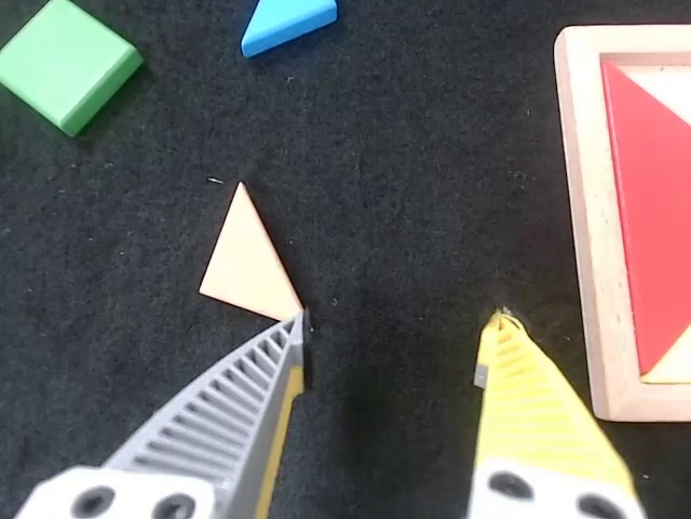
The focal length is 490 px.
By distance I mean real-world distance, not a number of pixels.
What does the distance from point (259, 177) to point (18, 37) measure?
90 millimetres

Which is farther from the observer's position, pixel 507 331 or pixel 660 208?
pixel 660 208

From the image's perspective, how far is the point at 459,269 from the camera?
0.484 feet

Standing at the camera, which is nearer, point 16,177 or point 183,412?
point 183,412

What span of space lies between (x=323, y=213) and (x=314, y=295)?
1.01 inches

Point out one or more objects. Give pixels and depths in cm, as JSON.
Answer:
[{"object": "cream triangle", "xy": [249, 265], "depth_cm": 14.1}, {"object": "green square block", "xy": [68, 64], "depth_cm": 15.5}, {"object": "small light blue triangle", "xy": [289, 20], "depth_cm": 16.0}]

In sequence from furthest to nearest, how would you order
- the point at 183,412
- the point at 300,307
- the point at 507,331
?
1. the point at 300,307
2. the point at 507,331
3. the point at 183,412

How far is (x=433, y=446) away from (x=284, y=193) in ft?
0.282

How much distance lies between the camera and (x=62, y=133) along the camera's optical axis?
0.160 meters

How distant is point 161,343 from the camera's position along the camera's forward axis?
0.145 meters

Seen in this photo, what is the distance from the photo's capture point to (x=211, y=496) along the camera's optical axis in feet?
0.229

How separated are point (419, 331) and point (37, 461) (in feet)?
0.379

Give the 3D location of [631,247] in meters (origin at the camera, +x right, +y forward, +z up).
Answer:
(0.085, 0.141, 0.002)

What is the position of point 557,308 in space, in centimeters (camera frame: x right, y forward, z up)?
(6.6, 14.4, -1.6)

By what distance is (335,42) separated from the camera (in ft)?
0.538

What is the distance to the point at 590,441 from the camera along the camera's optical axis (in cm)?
8.1

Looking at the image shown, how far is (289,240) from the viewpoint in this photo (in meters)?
0.151

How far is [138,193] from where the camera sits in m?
0.155
